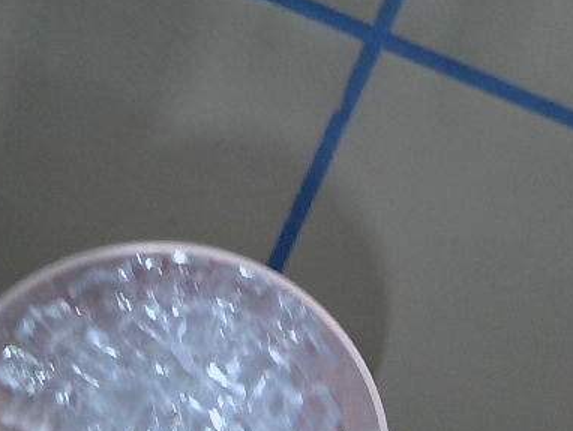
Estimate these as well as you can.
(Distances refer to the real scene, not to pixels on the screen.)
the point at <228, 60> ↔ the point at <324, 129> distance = 2.6 inches
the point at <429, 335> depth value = 16.1 inches
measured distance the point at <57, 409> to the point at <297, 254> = 5.9 inches
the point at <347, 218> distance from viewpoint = 15.5 inches
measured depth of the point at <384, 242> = 15.7 inches
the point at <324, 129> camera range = 15.2 inches
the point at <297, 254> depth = 15.6 inches
